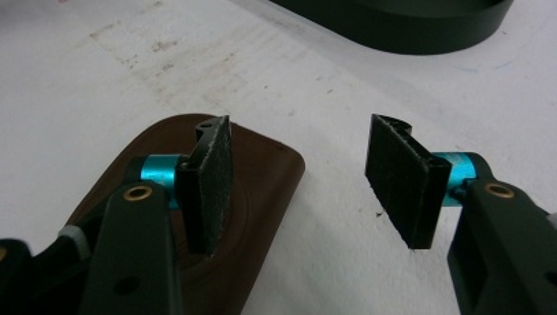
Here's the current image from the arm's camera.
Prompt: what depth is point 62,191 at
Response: About 17.1 centimeters

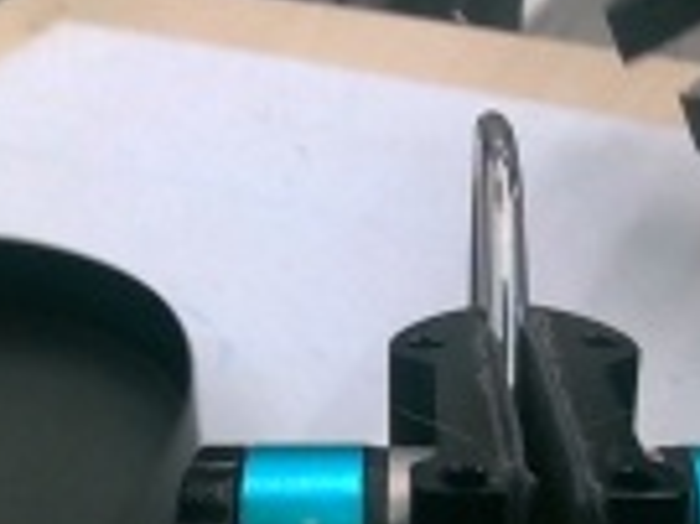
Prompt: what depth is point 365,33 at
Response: About 59.6 centimeters

